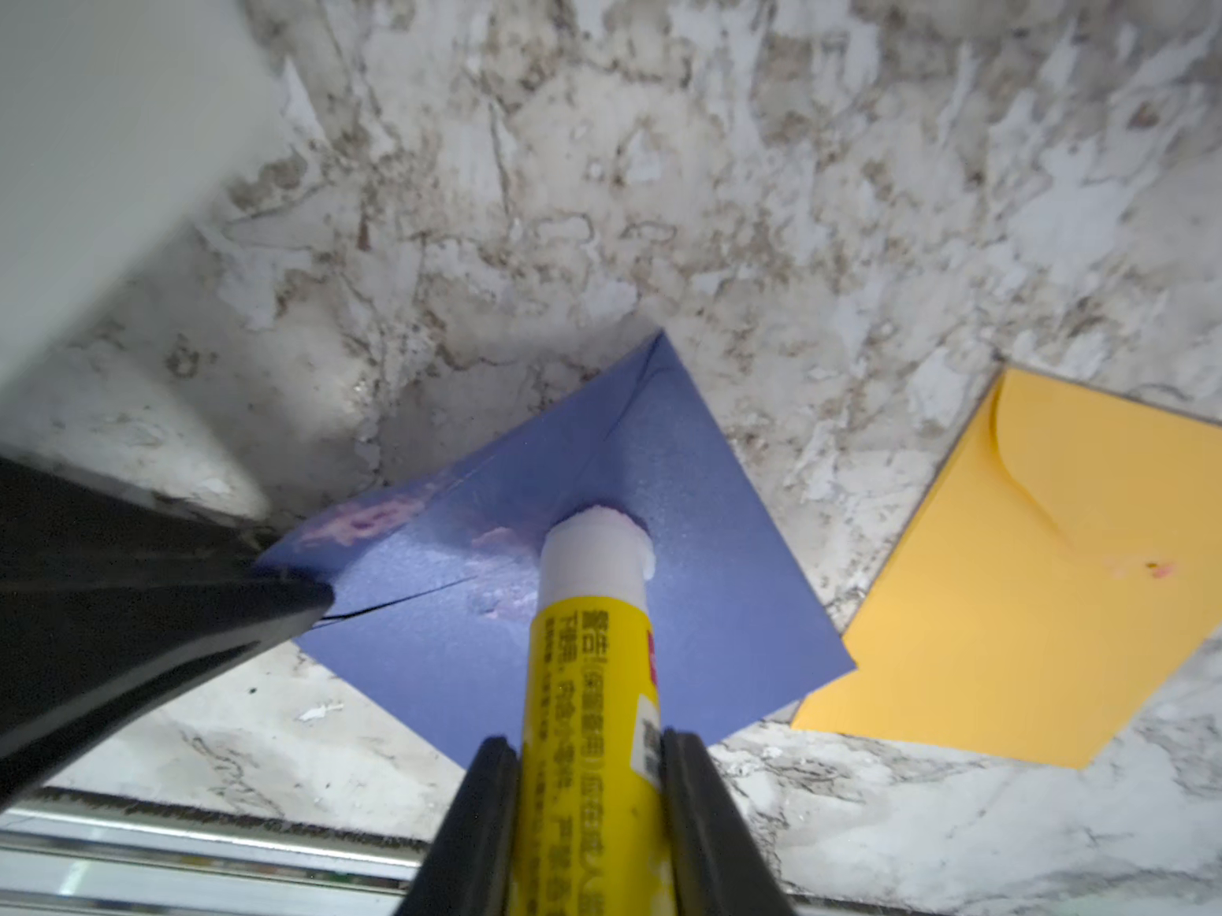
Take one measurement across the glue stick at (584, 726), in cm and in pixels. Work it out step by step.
Real size ≈ 2.0 cm
Opposite edges: (524, 726), (660, 726)
Size in the image = 660 - 524 = 136 px
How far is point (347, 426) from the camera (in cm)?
11.0
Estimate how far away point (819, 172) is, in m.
0.095
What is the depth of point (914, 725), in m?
0.165
